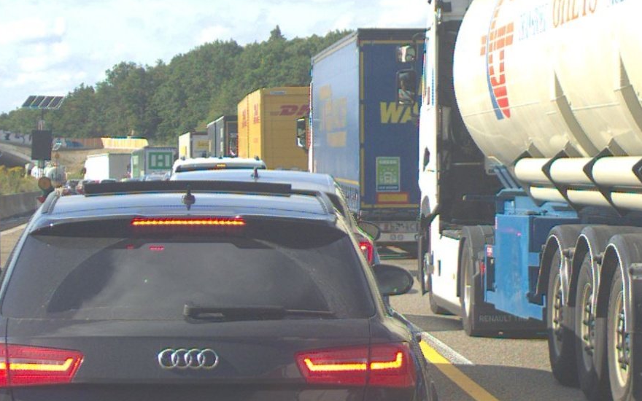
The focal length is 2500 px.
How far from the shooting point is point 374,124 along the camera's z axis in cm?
4273

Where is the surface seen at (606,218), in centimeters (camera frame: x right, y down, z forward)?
(230, 14, 2025)

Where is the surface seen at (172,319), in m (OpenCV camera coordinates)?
(-0.51, 0.40, 8.49)

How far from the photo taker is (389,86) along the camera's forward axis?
139 feet

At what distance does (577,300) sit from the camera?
18.4 metres

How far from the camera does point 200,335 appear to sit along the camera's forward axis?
8.48 metres

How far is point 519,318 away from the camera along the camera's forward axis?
23.0 meters

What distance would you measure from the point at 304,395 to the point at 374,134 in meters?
34.4

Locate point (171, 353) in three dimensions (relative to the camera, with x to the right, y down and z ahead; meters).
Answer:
(-0.51, 0.52, 8.45)

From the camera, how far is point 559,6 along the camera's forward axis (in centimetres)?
1909

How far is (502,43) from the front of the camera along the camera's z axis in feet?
73.7

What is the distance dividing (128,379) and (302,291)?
68cm

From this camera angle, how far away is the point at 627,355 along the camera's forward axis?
1591 centimetres

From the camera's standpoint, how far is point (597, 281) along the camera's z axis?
1723cm
